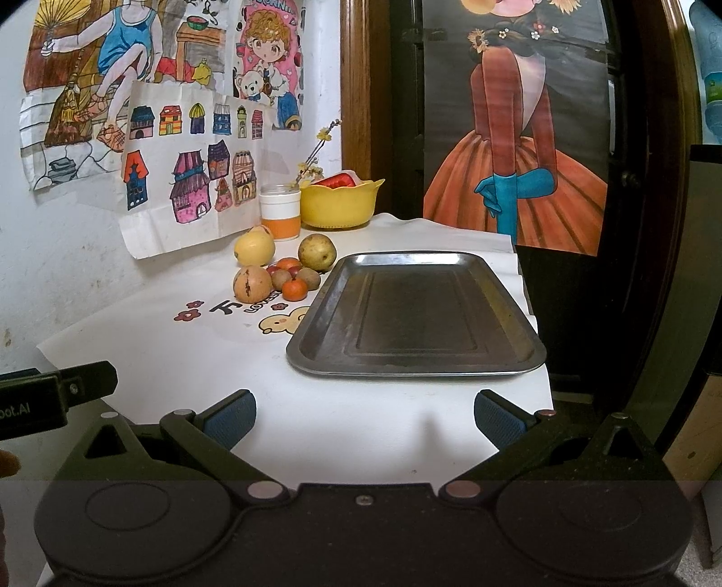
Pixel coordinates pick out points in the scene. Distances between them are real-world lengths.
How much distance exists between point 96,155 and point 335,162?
2.044ft

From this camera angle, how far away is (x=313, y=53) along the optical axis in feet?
2.213

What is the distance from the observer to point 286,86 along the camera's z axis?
0.616 m

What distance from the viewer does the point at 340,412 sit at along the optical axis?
0.209 m

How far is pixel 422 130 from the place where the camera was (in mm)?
898

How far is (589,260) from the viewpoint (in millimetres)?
906

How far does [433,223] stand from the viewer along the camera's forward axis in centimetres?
77.1

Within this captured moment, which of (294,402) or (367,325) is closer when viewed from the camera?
(294,402)

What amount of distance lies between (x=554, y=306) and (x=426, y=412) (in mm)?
999

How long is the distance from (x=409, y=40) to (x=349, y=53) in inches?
10.65

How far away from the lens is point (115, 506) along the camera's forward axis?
0.040 m

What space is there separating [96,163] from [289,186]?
384 mm

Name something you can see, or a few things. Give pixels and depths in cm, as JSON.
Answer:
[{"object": "yellow lemon", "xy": [254, 247], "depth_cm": 46.3}, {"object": "greenish pear", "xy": [317, 252], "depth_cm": 43.5}, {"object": "tan scarred round fruit", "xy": [252, 283], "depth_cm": 35.3}, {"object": "small orange tangerine", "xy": [294, 289], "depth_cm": 36.8}, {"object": "yellow bowl", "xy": [339, 203], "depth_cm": 65.0}, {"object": "empty steel tray", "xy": [415, 316], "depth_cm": 33.3}]

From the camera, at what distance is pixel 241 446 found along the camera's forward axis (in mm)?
179

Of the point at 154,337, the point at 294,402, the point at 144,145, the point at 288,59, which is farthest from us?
the point at 288,59

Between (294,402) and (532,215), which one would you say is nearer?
(294,402)

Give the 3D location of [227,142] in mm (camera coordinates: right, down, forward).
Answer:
(-234, -289, 490)

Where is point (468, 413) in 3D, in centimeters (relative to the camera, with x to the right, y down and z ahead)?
(6.7, 6.6, 20.4)
